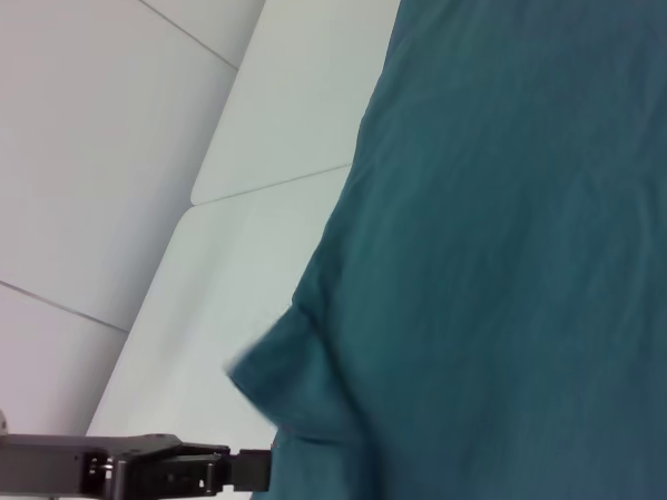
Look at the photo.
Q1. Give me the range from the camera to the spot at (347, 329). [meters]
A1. 0.476

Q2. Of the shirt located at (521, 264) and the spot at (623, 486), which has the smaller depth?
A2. spot at (623, 486)

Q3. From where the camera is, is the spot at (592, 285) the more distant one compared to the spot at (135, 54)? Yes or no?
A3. no

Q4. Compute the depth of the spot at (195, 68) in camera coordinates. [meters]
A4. 0.887

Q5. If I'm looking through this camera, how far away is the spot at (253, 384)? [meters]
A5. 0.517

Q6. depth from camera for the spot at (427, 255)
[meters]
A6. 0.450

